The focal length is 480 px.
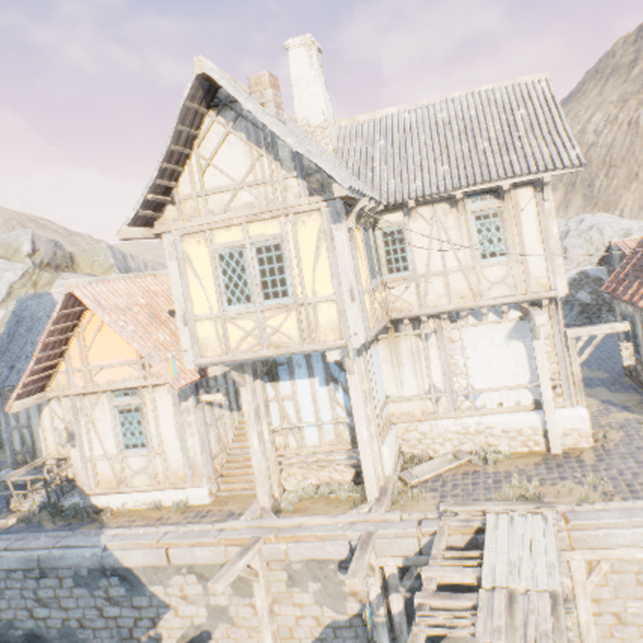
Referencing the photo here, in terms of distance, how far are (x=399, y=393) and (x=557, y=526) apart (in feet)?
17.4

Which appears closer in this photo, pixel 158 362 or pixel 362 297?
pixel 362 297

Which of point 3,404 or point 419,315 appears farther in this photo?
point 3,404

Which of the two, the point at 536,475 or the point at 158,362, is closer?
the point at 536,475

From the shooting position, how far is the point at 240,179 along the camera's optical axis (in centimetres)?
1013

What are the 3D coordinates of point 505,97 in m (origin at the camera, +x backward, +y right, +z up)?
(-12.43, 5.18, 6.34)

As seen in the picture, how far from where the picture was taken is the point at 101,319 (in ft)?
42.0

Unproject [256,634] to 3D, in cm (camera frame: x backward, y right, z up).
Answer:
(-1166, -131, -667)

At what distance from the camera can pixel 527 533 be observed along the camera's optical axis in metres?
8.98

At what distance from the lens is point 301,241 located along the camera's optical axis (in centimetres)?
998

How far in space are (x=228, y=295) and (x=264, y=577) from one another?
606cm

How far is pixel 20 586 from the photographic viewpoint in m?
13.6

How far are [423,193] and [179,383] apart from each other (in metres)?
7.59

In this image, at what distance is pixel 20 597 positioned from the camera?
13.7 m

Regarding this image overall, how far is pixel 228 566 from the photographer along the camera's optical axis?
415 inches

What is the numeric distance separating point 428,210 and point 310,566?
862 cm

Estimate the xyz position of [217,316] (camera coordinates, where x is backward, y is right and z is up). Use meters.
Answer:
(-10.81, -2.19, 0.18)

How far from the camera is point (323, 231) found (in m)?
9.80

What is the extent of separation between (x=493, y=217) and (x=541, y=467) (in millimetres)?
6225

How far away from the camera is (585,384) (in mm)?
16546

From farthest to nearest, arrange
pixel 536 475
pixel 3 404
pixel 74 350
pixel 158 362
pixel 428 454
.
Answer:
1. pixel 3 404
2. pixel 74 350
3. pixel 428 454
4. pixel 158 362
5. pixel 536 475

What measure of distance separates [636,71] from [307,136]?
84558mm

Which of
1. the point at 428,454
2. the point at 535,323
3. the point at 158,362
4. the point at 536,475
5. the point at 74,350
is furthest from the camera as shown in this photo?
the point at 74,350
